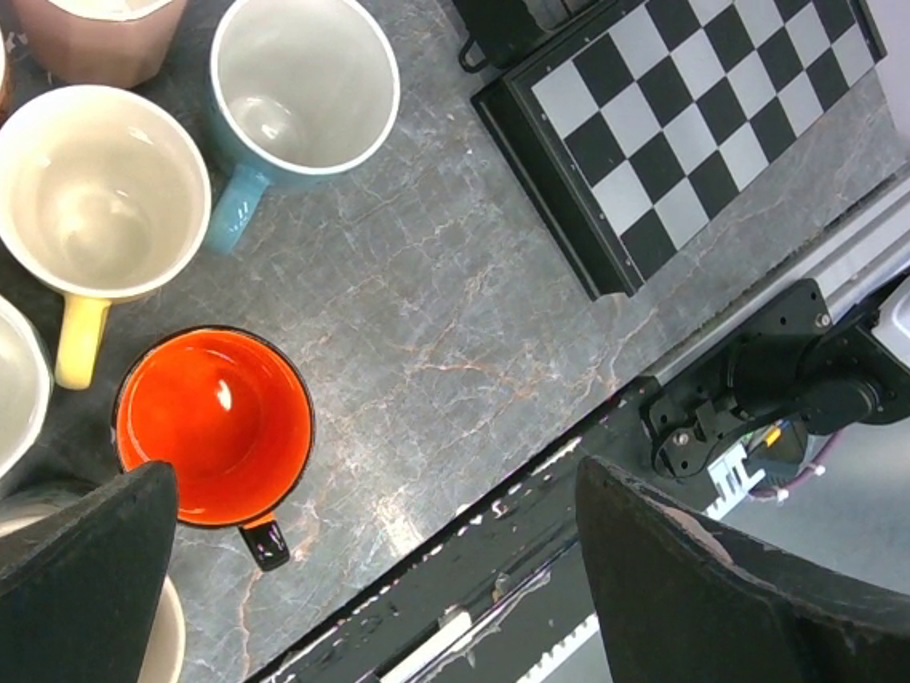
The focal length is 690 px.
Fill the blank with right or left so the sentence is incorrect for the camera view: 'The gripper is not to the ___ of the orange cup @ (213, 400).'
Answer:
Right.
If this photo were flipped left to right, would the light blue handle @ (245, 187) appear to the right or left of the yellow handle @ (85, 311)?
Answer:
Left.
Suppose the wrist-camera picture is spun 180 degrees. Of the light blue handle @ (245, 187) or the orange cup, which ends up closer to the image's bottom?
Answer:
The light blue handle.
Someone named the side of the yellow handle @ (85, 311) that the light blue handle @ (245, 187) is on and got it right. Which side did they name, right or left?
Answer:
Right.
Does a band rising from the image's bottom edge touch the light blue handle @ (245, 187) before it touches the orange cup?
Answer:
No.
If the orange cup were pushed a little toward the right edge of the frame, would it get farther from the centre?
Answer:
No.
